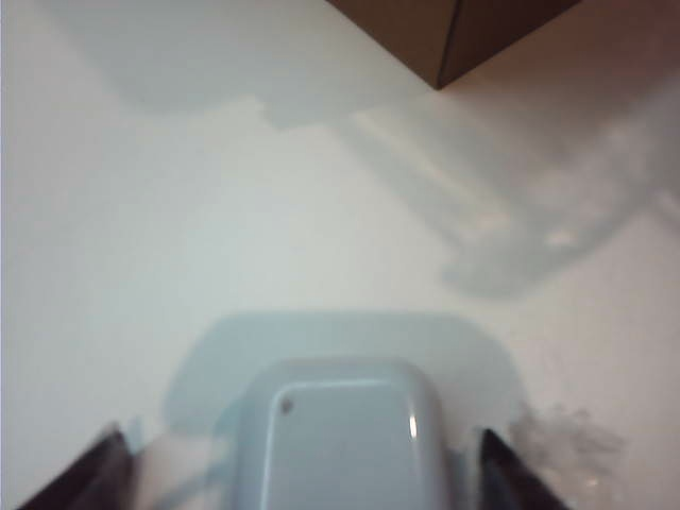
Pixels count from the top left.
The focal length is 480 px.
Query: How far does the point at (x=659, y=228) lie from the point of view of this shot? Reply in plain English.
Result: 142 millimetres or so.
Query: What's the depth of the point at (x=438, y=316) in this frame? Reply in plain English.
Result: 126 millimetres from the camera.
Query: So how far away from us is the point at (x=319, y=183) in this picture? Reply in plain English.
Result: About 143 millimetres from the camera.
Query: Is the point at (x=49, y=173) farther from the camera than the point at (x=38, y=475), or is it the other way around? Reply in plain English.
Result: Looks like the point at (x=49, y=173).
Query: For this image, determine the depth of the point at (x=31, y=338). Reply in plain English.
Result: It's roughly 117 millimetres from the lens.
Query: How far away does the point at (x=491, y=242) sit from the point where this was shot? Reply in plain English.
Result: Close to 137 millimetres.
